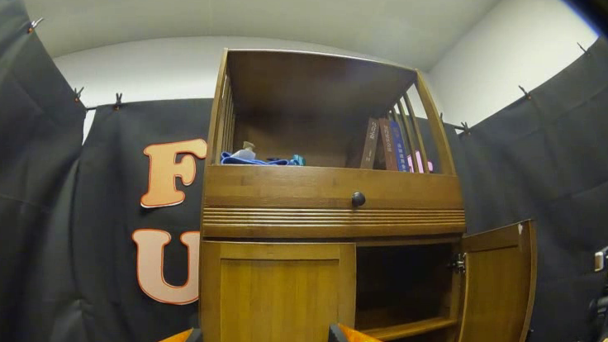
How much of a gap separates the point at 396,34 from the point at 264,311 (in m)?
2.714

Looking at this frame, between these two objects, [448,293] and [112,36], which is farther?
[112,36]

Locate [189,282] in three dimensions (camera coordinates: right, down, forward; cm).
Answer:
(-39.5, 43.5, 78.1)

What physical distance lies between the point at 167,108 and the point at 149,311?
40.80 inches

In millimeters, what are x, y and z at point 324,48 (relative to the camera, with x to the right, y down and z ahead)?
(238, -1370, 2339)

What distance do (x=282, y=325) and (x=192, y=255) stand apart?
56.7 centimetres

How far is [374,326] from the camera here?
49.0 cm

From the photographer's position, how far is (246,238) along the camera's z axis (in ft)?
1.404

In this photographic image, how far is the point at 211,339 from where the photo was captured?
0.340m

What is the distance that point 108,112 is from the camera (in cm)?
103.8

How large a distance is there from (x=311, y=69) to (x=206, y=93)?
71.3 centimetres

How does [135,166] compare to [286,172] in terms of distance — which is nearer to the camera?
[286,172]

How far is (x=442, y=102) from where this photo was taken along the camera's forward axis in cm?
230.4

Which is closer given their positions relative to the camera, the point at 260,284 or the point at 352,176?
the point at 260,284

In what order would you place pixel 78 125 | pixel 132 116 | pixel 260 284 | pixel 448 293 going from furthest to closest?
pixel 132 116 > pixel 78 125 > pixel 448 293 > pixel 260 284

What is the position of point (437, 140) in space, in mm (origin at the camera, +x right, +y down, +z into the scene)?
(361, -106, 649)

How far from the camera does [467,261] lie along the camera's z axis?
1.504 ft

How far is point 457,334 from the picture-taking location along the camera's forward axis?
0.404m

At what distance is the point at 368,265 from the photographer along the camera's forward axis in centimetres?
76.7

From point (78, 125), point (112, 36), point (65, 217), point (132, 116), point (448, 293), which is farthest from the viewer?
point (112, 36)

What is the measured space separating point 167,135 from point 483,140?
1659 mm

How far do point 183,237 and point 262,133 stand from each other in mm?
520

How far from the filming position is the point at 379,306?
684 mm
